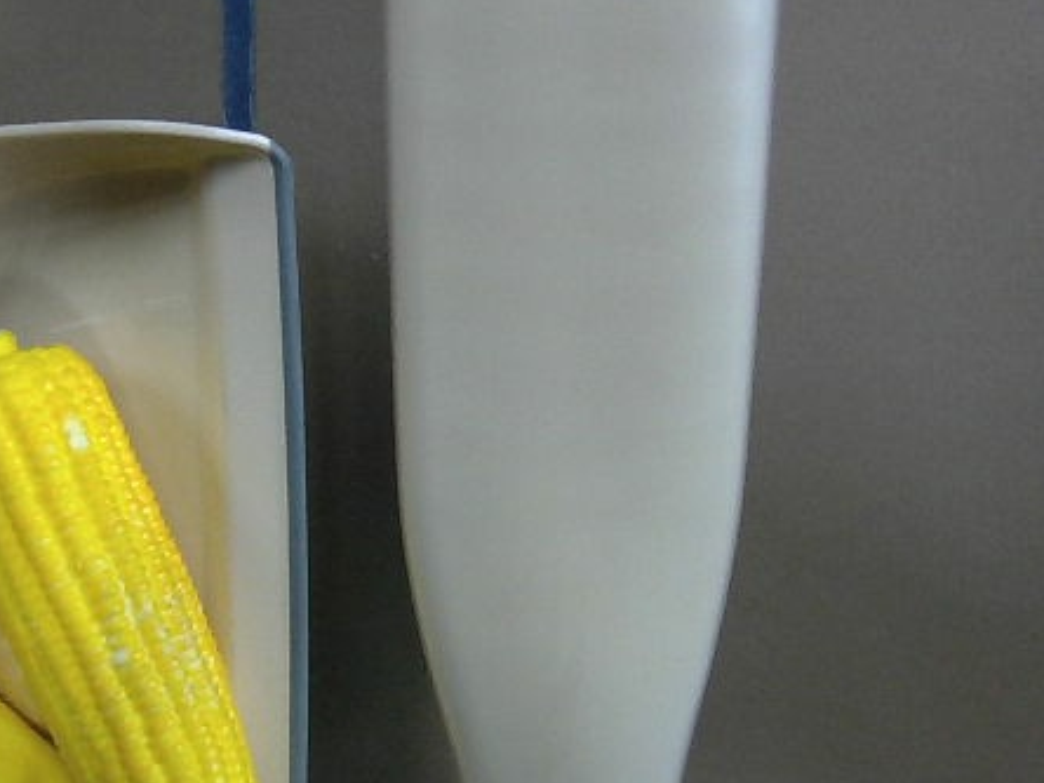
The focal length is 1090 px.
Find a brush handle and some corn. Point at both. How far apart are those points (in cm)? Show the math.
Brush handle: pixel (586, 8), depth ~ 10.8 cm
Corn: pixel (48, 494), depth ~ 27.8 cm
Offset across the image ~ 13.3 cm
Depth offset = 27.8 - 10.8 = 17.0 cm
Straight-line distance = sqrt(offset across the image**2 + depth offset**2) = sqrt(13.3**2 + 17.0**2) = 21.6 cm
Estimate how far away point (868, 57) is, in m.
0.30
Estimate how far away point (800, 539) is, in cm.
32.4
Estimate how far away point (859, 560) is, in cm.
32.3
